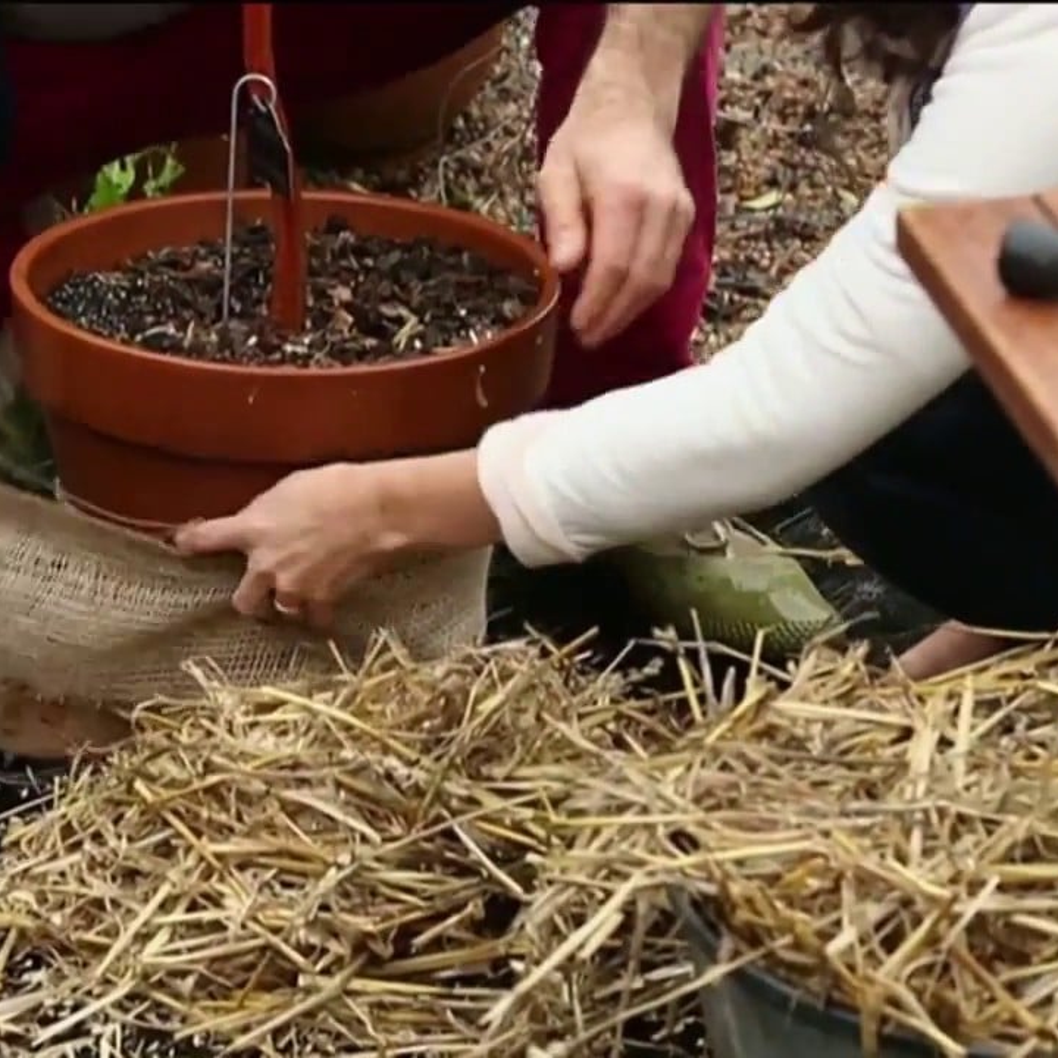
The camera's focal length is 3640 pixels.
Quick question, how long is the pot rim at column 279, row 372?
(a) 0.2 m
(b) 0.3 m
(c) 0.1 m
b
How far is the burlap sack from me, looking through this camera?
(a) 3.1 m
(b) 1.5 m
(c) 2.2 m
(d) 4.5 m
c
The length of the terracotta pot at column 253, row 410 is what? A rough figure will do.
0.3 m
